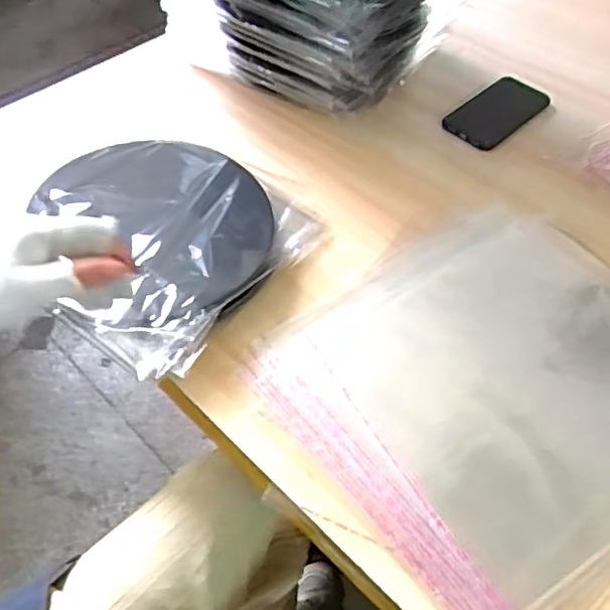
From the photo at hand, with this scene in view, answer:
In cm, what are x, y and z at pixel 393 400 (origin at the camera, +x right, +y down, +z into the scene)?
(7.9, 8.6, 52.7)

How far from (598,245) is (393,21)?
33.5 cm

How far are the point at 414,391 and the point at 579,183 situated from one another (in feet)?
1.154

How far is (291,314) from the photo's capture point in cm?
57.2

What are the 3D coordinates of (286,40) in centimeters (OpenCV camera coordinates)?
(-2.1, -29.3, 65.0)

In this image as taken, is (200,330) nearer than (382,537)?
No

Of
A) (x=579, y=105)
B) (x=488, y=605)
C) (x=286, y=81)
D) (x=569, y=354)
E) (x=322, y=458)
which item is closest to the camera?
(x=488, y=605)

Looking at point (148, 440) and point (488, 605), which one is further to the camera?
point (148, 440)

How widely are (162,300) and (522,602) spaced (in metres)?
0.381

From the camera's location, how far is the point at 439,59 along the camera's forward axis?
830 mm

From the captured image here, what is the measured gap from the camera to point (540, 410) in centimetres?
53.5

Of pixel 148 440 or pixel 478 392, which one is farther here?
pixel 148 440

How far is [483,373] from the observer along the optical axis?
1.804 feet

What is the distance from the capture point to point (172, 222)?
0.599 m

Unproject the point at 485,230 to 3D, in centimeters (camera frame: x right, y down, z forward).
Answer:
(19.9, -8.2, 64.5)

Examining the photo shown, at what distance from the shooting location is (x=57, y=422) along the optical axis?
4.435 ft

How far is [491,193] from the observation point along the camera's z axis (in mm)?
682

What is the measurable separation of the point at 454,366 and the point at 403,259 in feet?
0.432

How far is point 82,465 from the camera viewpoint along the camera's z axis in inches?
51.43

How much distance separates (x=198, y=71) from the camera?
0.803 m

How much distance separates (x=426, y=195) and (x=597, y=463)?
1.089 ft

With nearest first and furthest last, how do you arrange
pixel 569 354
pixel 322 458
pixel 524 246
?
pixel 322 458, pixel 569 354, pixel 524 246

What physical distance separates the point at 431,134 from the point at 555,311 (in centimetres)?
27.9
